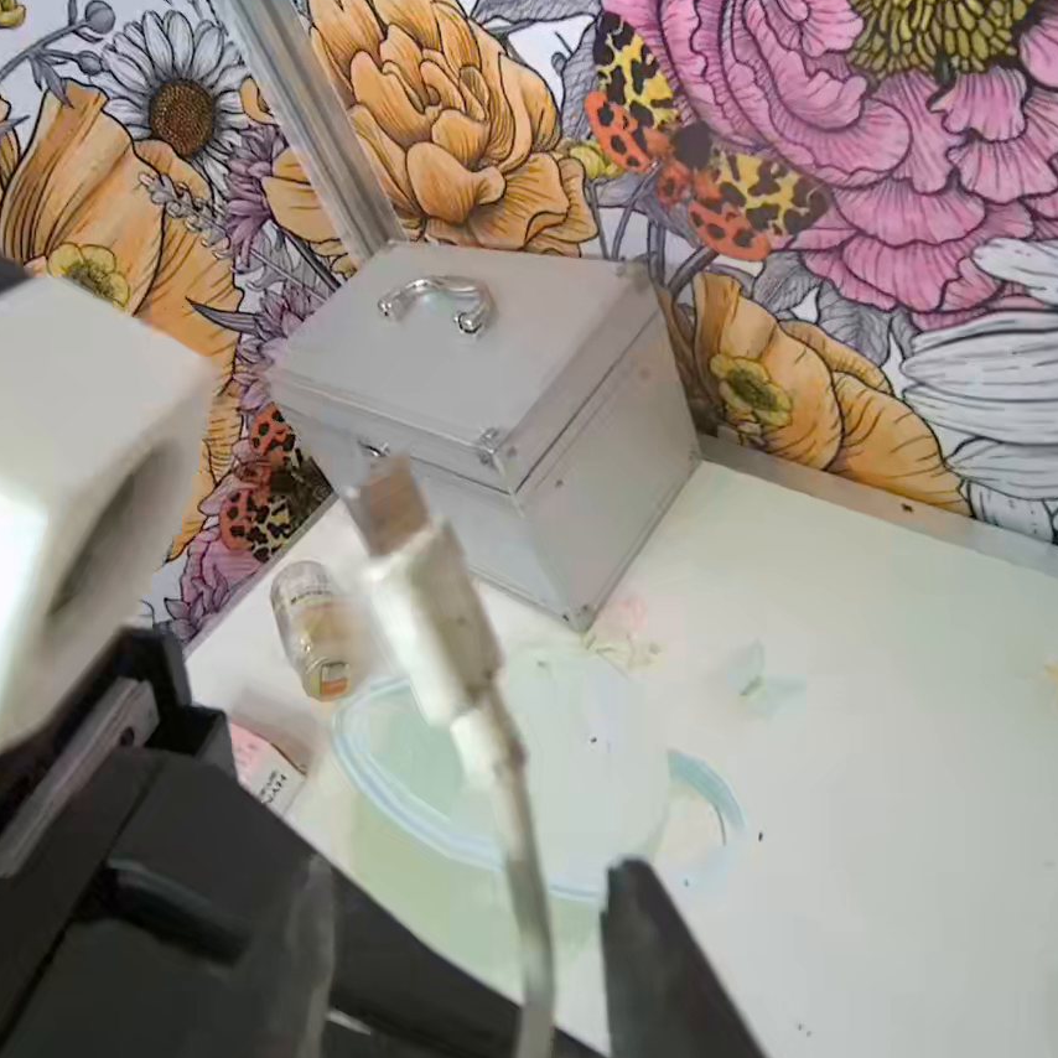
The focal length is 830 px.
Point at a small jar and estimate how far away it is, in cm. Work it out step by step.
Pixel: (320, 621)
Edge pixels: (302, 561), (340, 696)
Size in pixels = √((340 − 302)² + (696 − 561)²) = 140 px
True size ≈ 9.5 cm
Distance from the camera = focal length × true size / size in pixels = 830 × 9.5 / 140 = 56.3 cm
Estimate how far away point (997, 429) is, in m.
0.45
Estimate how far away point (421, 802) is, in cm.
50.1
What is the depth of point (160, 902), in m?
0.11
